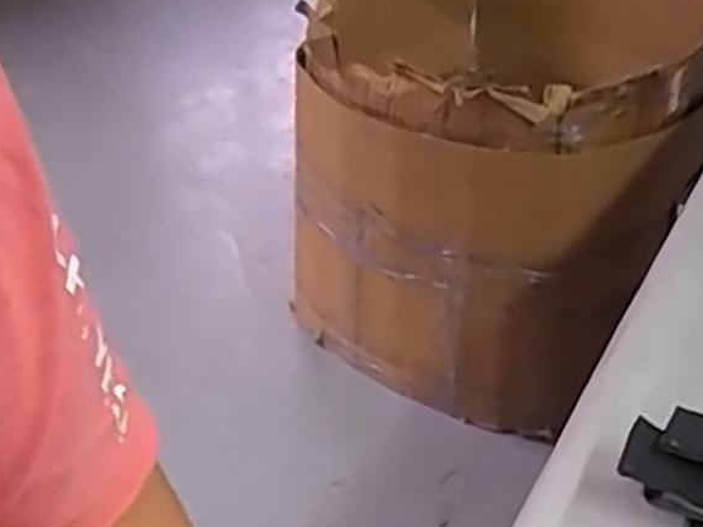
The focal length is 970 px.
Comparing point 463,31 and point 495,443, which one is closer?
point 495,443

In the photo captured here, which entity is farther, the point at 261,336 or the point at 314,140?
the point at 261,336

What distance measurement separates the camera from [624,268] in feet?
4.88

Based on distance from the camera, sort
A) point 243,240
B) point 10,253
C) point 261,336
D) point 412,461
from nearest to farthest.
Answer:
point 10,253
point 412,461
point 261,336
point 243,240

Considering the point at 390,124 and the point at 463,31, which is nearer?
the point at 390,124

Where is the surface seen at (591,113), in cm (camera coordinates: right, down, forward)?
(35.9, -22.5, 143.1)

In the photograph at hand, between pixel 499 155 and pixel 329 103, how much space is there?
0.31m

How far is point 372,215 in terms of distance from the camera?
1.59m

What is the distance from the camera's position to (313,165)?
5.632 ft

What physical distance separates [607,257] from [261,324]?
817 millimetres

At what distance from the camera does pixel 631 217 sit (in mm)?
1485

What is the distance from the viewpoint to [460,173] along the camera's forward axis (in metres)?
1.53

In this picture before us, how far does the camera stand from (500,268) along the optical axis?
5.060 feet

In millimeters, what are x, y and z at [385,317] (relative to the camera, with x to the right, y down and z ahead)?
(62, 94, 1705)

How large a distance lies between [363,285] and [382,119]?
13.38 inches

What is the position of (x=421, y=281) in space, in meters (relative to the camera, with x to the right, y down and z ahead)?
(0.116, 0.030, 1.604)

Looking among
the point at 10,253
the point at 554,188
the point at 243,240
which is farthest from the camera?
the point at 243,240

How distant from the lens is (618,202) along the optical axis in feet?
4.88

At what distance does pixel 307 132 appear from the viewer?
1.71 metres

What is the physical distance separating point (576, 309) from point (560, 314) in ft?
0.09

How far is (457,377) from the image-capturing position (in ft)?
5.52

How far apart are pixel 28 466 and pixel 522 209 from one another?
1.27 metres

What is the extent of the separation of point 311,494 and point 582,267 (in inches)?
22.99
